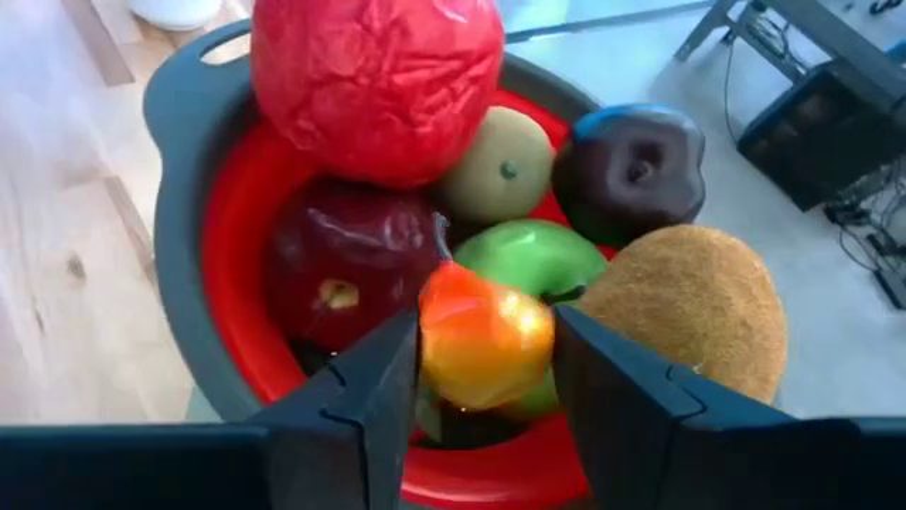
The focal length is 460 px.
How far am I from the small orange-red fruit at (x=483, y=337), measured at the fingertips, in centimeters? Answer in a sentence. The small orange-red fruit at (x=483, y=337) sits 1.4 cm from the gripper's fingertips.
